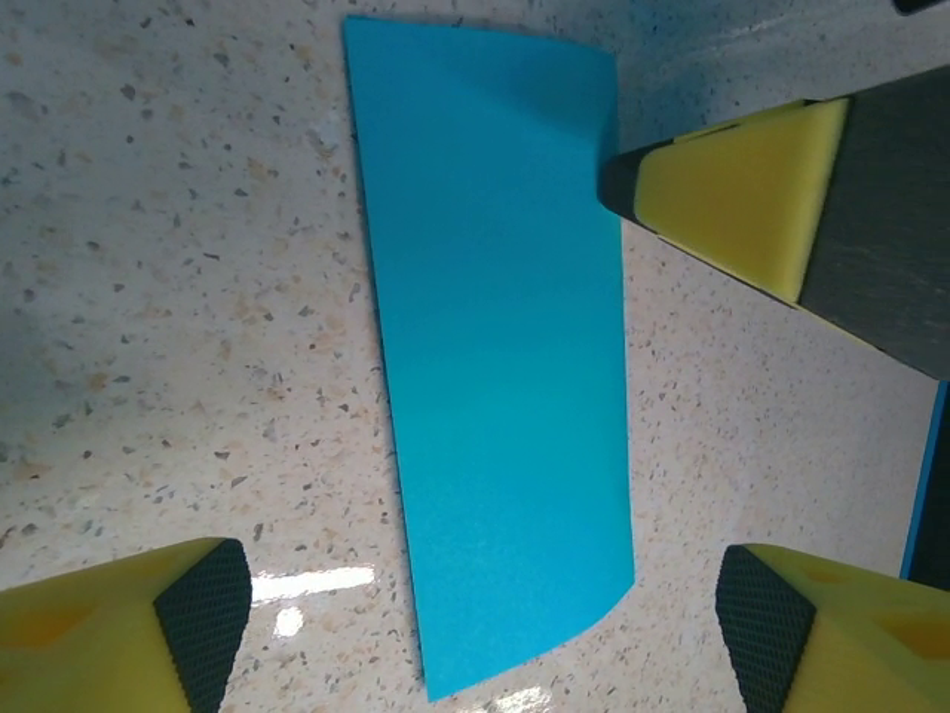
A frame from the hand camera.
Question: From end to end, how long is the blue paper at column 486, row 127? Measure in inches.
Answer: 8.1 in

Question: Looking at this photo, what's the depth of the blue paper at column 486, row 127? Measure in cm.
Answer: 15.7 cm

